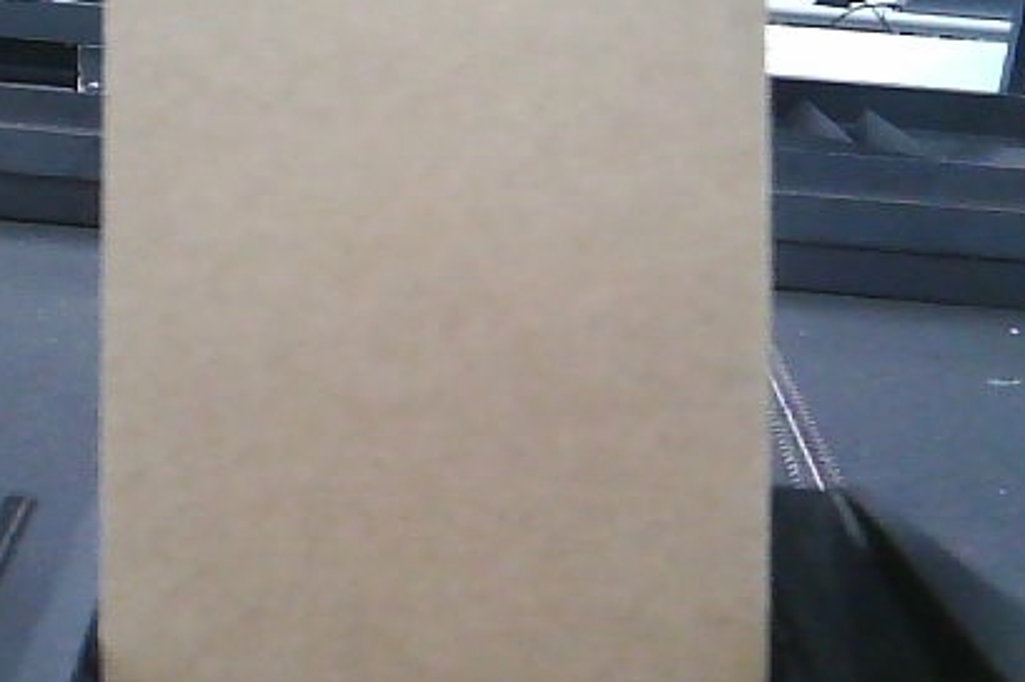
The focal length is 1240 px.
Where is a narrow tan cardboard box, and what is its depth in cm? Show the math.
Position in the image: (437, 214)
Opposite edges: (106, 274), (765, 278)
Apparent size = √((765 - 106)² + (278 - 274)²) = 659 px
Physical size ≈ 4.8 cm
Distance = focal length × physical size / apparent size = 1240 × 4.8 / 659 = 9.0 cm
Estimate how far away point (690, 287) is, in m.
0.09
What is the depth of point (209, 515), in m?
0.09
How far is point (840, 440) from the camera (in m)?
0.76
